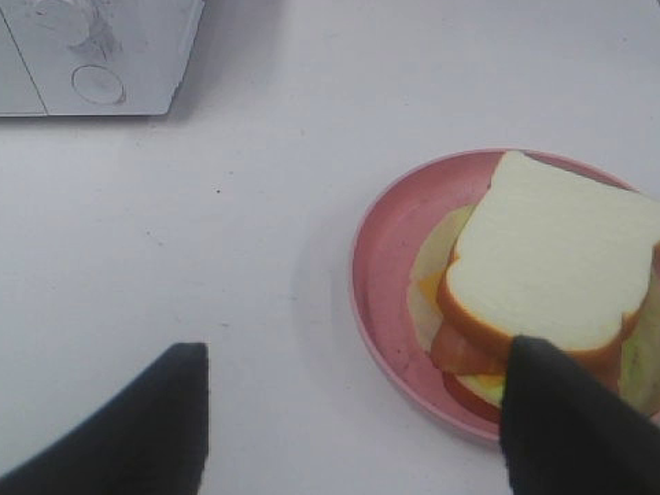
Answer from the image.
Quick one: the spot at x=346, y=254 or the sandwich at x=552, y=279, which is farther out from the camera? The spot at x=346, y=254
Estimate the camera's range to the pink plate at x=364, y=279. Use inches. Around 16.9 inches
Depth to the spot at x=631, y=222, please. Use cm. Around 38.6 centimeters
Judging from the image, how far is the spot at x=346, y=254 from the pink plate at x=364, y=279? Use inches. Around 1.4 inches
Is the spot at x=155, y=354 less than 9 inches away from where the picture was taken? No
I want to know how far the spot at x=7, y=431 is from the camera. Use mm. Around 393 millimeters
